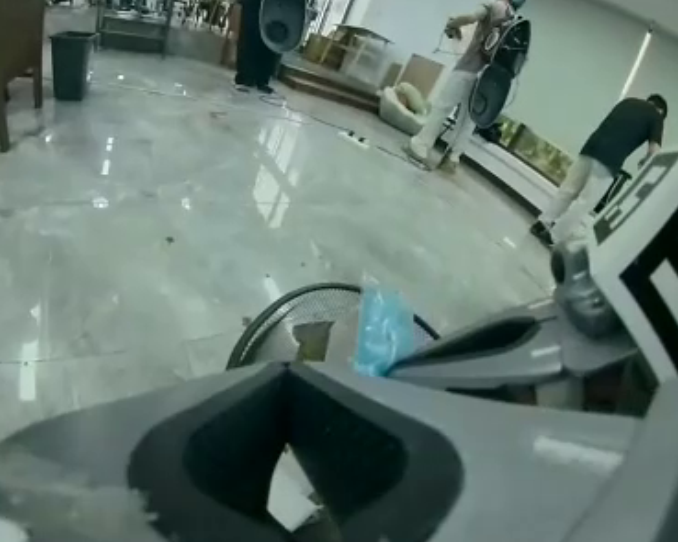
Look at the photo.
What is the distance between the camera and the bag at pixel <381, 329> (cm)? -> Its depth is about 20.6 centimetres.
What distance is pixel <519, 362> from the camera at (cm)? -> 12.6 centimetres.
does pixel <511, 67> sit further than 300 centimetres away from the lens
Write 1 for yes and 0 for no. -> 0
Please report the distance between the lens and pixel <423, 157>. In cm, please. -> The depth is 215.4 centimetres.
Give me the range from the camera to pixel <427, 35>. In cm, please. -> Estimated at 306.8 centimetres.
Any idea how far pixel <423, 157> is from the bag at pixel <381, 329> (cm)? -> My estimate is 227.0 centimetres.
